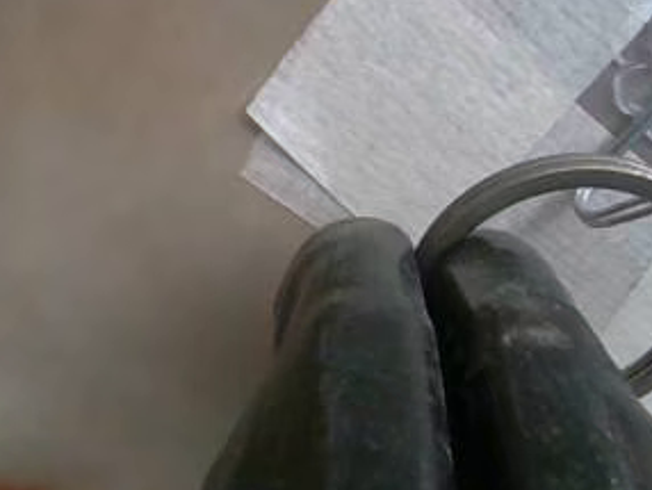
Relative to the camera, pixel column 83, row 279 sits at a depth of 0.12 m.
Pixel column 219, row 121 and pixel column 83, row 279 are 0.03 m apart.
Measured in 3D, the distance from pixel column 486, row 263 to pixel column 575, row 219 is 0.03 m.
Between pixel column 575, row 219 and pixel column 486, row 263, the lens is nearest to pixel column 486, row 263.
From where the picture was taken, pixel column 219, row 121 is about 0.12 m away.
